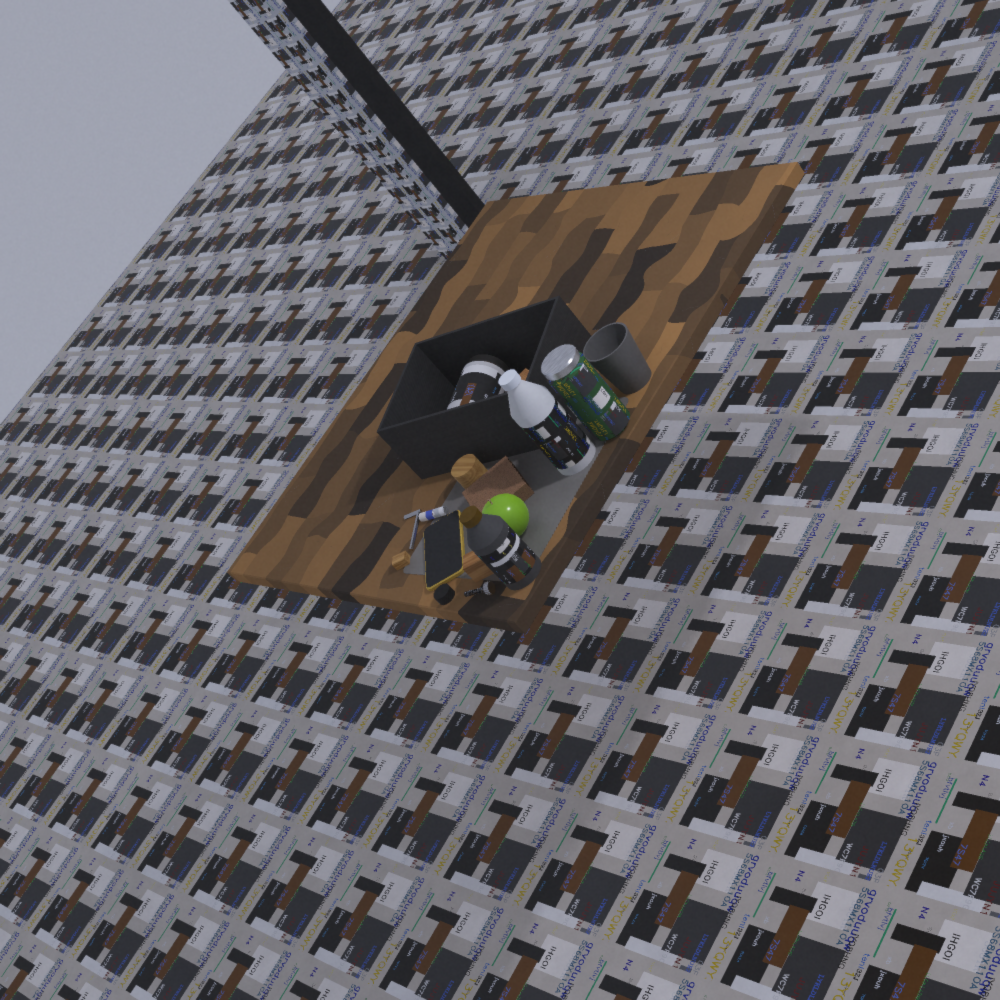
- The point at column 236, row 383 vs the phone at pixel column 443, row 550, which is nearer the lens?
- The nearer one is the phone at pixel column 443, row 550.
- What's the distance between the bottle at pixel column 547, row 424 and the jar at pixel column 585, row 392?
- Approximately 0.07 metres.
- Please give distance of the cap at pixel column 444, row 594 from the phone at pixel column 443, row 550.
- It comes to 0.11 metres.
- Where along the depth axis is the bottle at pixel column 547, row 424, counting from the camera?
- That's 2.29 metres.
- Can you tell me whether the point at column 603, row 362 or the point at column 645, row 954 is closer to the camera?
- The nearer one is the point at column 603, row 362.
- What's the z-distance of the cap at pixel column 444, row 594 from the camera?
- Estimated at 2.33 metres.
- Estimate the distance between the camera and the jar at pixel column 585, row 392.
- Close to 2.29 metres.
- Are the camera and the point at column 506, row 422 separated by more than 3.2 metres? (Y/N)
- N
